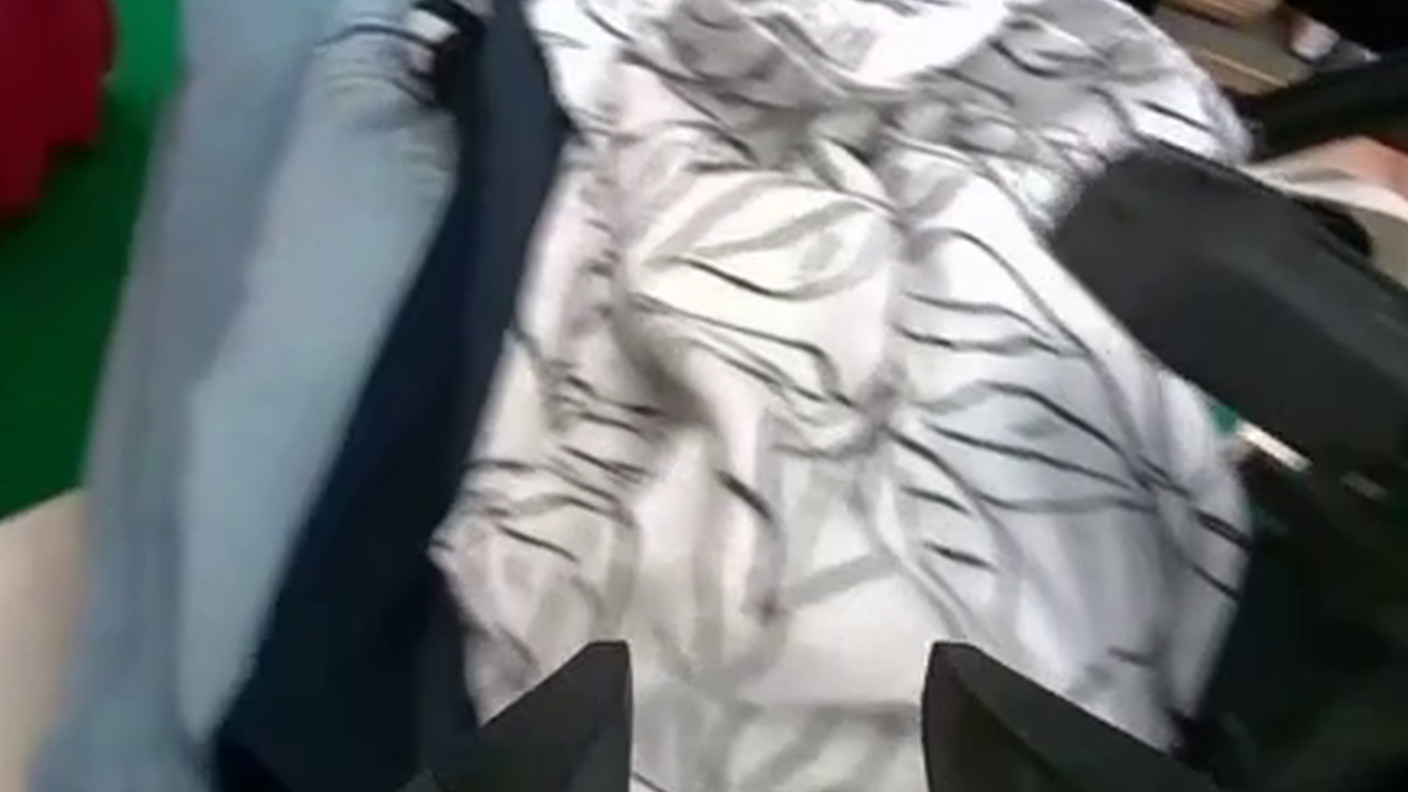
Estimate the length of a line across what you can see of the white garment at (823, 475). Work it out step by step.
Actual size: about 13.9 cm
Edges: (489, 419), (1244, 547)
Apparent size = sqrt((1244 - 489)^2 + (547 - 419)^2) = 766 px
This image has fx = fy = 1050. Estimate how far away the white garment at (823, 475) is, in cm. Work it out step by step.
Depth = focal length * actual size / apparent size = 1050 * 13.9 / 766 = 19.1 cm
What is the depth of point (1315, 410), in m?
0.122
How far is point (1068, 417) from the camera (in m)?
0.189
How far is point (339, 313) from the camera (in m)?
0.224
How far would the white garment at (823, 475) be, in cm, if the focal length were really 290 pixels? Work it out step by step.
Depth = focal length * actual size / apparent size = 290 * 13.9 / 766 = 5.3 cm
